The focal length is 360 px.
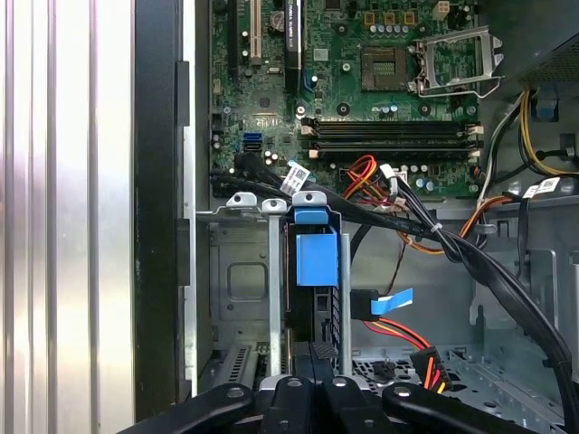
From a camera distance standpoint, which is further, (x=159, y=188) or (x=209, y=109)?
(x=209, y=109)

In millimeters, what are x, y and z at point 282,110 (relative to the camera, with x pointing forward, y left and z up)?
(326, 4, 100)

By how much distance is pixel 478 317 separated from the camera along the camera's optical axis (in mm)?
288

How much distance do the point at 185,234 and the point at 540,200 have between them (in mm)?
236

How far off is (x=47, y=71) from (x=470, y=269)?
0.412 metres

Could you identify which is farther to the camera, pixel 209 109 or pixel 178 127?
pixel 209 109

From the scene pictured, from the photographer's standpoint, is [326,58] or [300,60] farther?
[326,58]

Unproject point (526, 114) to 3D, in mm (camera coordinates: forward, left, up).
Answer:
(309, -208, 93)

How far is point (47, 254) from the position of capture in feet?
1.109

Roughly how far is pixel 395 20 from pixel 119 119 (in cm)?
27.6

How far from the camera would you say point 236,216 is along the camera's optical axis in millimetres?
223

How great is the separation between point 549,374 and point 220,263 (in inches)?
10.66

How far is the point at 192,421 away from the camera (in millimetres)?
93

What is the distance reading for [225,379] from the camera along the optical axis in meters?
0.247

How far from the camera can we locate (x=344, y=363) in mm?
190

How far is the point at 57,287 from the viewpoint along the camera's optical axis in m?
0.338

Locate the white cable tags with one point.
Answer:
(294, 176)

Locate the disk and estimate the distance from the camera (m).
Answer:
(316,258), 0.183 m

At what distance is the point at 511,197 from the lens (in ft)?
0.956
